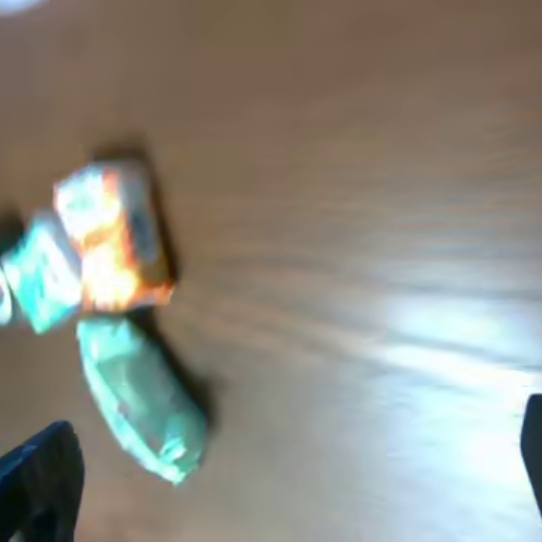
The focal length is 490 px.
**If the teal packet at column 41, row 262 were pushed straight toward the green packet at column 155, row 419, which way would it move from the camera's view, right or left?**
right

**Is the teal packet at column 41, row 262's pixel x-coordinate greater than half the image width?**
no

